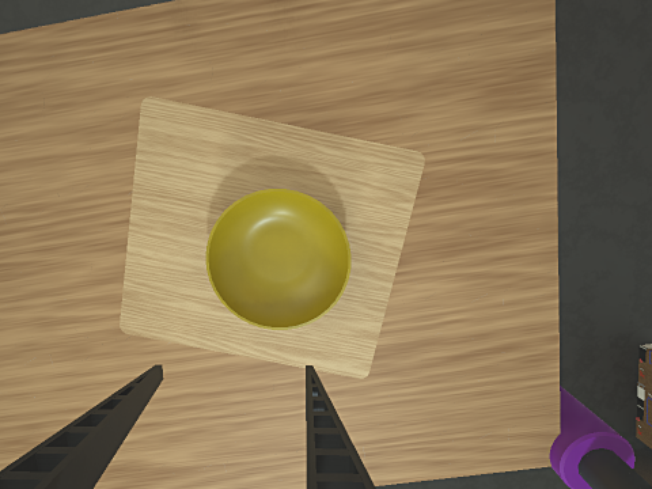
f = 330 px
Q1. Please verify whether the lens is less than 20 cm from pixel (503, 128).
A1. no

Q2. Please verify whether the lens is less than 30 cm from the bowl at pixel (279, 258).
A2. no

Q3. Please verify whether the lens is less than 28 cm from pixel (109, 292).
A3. no

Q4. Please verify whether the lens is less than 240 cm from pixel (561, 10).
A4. yes

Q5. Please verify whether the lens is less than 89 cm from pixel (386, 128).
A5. yes

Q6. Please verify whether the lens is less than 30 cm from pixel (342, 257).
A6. no

